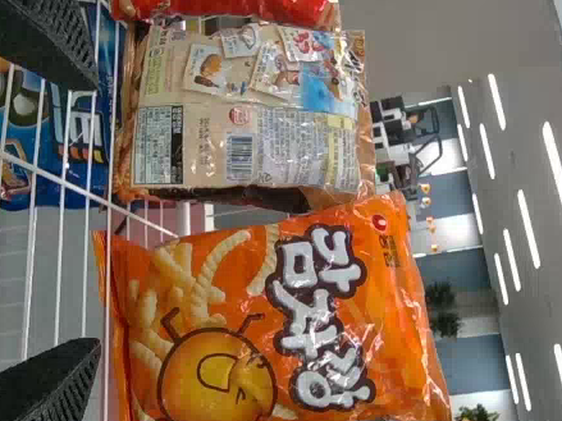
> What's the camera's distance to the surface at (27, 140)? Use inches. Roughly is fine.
16 in
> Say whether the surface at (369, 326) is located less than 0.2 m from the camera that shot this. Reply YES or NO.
NO
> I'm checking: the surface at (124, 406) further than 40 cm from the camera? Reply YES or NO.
NO
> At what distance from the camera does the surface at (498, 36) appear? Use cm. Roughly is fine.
208 cm
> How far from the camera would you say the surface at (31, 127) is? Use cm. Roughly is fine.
42 cm
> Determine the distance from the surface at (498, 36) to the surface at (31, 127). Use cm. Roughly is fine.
212 cm
